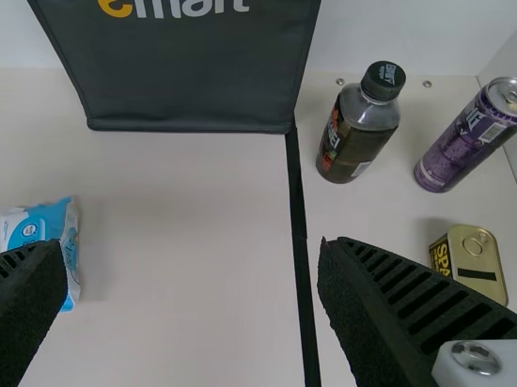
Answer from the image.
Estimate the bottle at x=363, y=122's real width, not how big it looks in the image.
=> About 72 mm across.
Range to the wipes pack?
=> About 422 mm.
